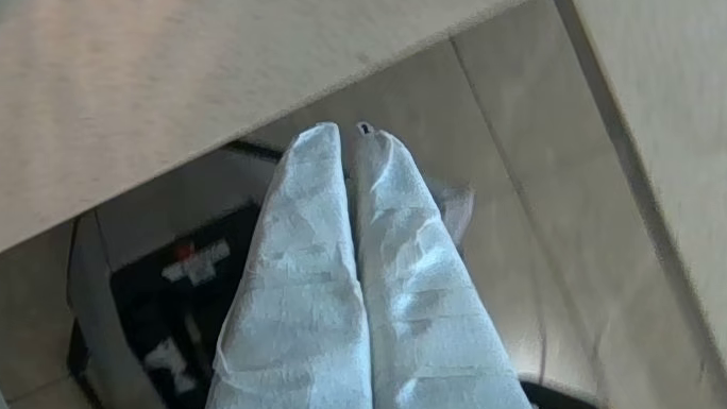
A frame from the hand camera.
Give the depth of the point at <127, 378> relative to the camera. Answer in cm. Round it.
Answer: I'd estimate 103 centimeters.
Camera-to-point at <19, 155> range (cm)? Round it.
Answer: That's 36 centimeters.
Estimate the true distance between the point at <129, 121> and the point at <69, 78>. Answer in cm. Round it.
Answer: It comes to 4 centimeters.
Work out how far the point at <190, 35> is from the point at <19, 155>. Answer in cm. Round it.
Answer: That's roughly 12 centimeters.
